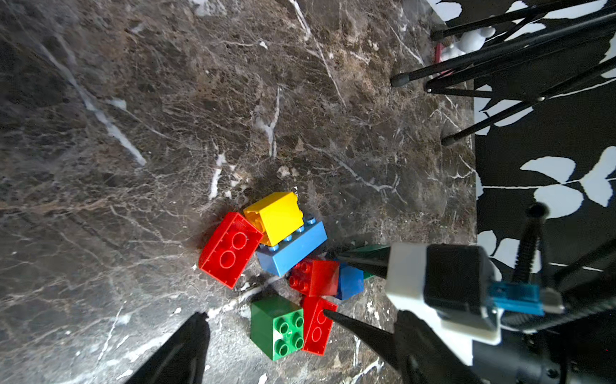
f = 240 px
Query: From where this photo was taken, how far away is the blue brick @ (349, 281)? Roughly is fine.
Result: Roughly 0.26m.
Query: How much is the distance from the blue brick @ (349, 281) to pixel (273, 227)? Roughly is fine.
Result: Roughly 0.12m.
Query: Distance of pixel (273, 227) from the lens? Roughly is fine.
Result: Roughly 0.20m.
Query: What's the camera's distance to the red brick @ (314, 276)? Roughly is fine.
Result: Roughly 0.23m.
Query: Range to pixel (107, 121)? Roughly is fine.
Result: Roughly 0.16m.
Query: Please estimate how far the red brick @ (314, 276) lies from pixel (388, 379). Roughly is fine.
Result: Roughly 0.25m.
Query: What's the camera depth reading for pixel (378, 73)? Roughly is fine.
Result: Roughly 0.37m.
